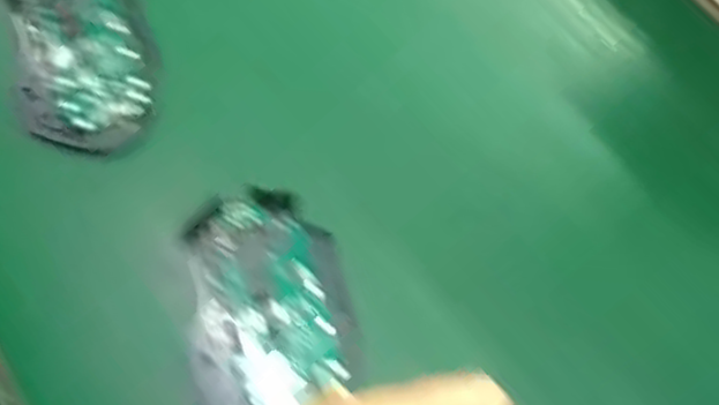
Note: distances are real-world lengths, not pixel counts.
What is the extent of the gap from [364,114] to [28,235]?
0.45m

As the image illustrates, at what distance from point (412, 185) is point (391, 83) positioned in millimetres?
133

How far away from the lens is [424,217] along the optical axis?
1.10 m

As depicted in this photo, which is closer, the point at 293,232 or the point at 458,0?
the point at 293,232

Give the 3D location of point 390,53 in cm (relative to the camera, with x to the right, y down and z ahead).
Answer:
(3.6, -18.7, 105.2)

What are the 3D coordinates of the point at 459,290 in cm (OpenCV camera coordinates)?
(12.3, 10.7, 111.5)

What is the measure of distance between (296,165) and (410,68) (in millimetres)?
191

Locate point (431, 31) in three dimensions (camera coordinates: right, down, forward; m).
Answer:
(0.085, -0.210, 1.038)

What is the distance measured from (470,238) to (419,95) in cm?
19.6

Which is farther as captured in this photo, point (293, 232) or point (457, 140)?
point (457, 140)

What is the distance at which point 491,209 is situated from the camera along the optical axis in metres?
1.09

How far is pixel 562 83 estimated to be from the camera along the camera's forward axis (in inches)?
40.40

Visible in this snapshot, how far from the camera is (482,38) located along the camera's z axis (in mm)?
1037

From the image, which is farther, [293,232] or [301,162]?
[301,162]

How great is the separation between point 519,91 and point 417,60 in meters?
0.13

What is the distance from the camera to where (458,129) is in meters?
1.07

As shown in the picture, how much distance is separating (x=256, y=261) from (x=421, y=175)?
703mm

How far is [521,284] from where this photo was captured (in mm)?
1081

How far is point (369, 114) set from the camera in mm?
1080

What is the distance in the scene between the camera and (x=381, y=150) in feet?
3.57

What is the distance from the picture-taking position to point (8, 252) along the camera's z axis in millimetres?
994
